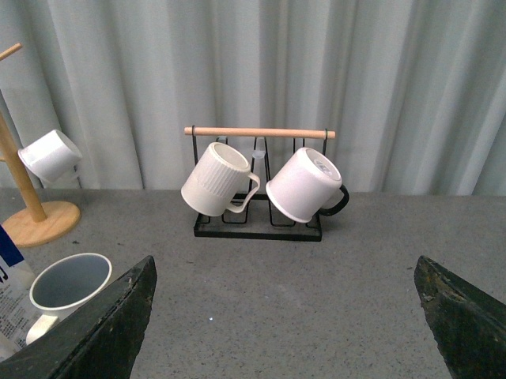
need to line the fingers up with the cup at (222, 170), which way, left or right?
Left.
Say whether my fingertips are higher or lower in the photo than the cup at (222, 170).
Lower.
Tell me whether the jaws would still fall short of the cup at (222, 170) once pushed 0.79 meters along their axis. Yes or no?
No.
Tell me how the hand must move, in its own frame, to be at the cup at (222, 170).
0.056 meters left / 0.137 meters down / 0.350 meters forward.
